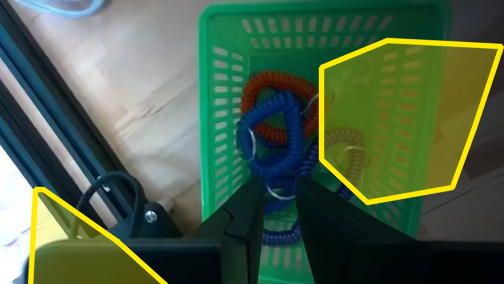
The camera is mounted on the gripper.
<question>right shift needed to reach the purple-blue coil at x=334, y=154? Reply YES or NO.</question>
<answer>YES</answer>
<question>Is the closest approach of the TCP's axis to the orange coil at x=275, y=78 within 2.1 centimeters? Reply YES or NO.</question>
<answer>NO</answer>
